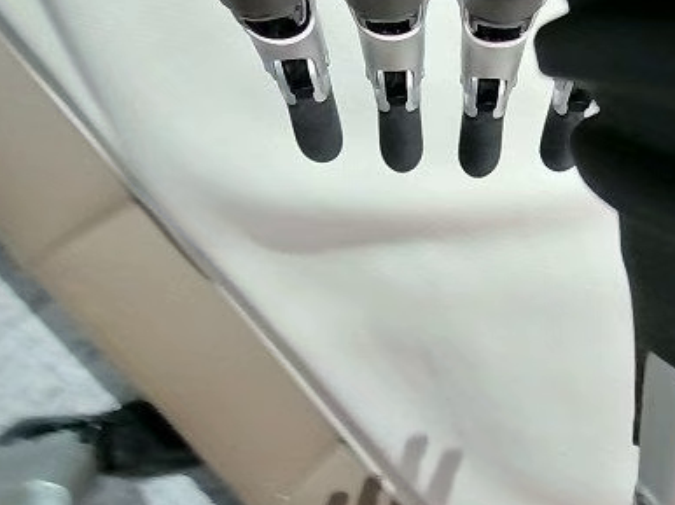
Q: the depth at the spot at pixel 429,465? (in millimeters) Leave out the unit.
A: 315
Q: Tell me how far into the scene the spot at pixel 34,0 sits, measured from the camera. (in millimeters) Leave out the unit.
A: 335
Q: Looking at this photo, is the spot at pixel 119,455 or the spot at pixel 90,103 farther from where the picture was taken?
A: spot at pixel 119,455
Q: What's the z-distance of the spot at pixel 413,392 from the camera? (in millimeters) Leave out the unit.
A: 300
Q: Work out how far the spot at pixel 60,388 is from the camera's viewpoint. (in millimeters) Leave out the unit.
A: 568
